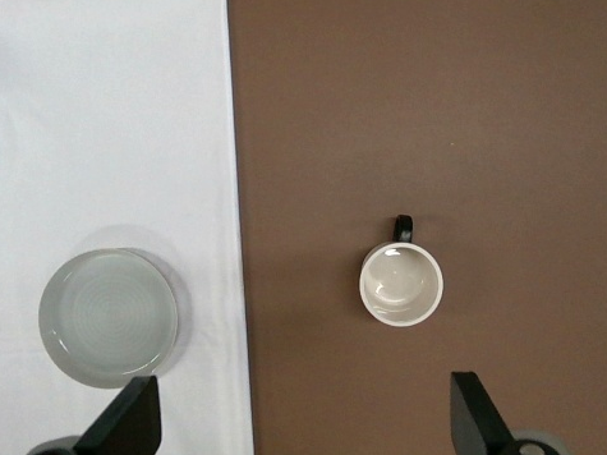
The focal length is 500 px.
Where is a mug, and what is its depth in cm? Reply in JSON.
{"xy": [401, 284], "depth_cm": 64.4}
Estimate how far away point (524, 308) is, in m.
0.643
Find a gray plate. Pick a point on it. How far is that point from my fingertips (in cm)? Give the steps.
Where the fingertips would meet: pixel (305, 382), depth ≈ 16.4 cm
Gray plate: pixel (109, 318), depth ≈ 65.4 cm
Ahead = object depth - fingertip depth = 65.4 - 16.4 = 49.0 cm
Right of the fingertips ≈ -29.3 cm
Down from the fingertips ≈ 9.5 cm
Straight-line distance = √(ahead² + right² + down²) = √(49.0² + (-29.3)² + 9.5²) = 57.9 cm
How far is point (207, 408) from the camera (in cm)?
65.5
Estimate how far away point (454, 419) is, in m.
0.146
